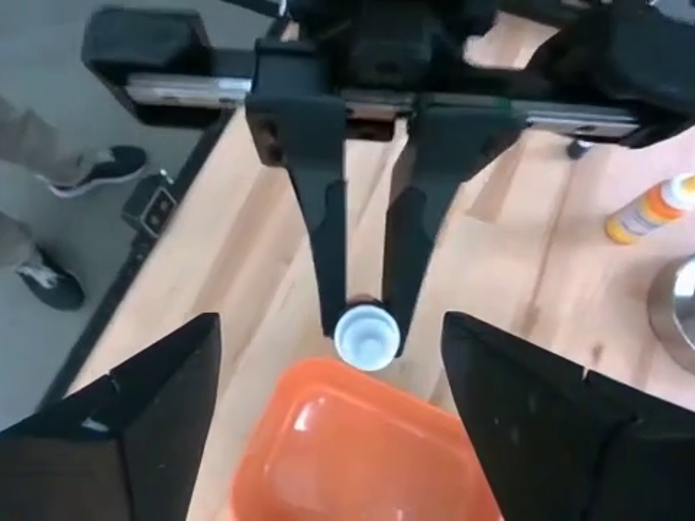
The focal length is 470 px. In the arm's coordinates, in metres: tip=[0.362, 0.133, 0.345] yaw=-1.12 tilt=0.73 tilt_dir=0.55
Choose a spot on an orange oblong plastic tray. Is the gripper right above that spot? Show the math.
Orange oblong plastic tray: pixel (358, 442)
Going straight down, the gripper lands at: (343, 358)
Offset right in the image ≈ 0.013 m
Offset up in the image ≈ -0.023 m
Image right, in the arm's axes = (cos(yaw), sin(yaw)) = (cos(-1.12), sin(-1.12)) = (0.436, -0.900)
Image up, in the arm's axes = (-sin(yaw), cos(yaw)) = (0.900, 0.436)
Move = offset right × image right + offset up × image up = 0.013 × (0.436, -0.900) + (-0.023) × (0.900, 0.436) = (-0.015, -0.022) m
Target = tip + move = (0.362, 0.133) + (-0.015, -0.022) = (0.347, 0.111) m
Distance to move = √((-0.015)² + (-0.022)²) = 0.027 m
Lined up (within 0.02 m)? 0.027 ≥ 0.02, so no
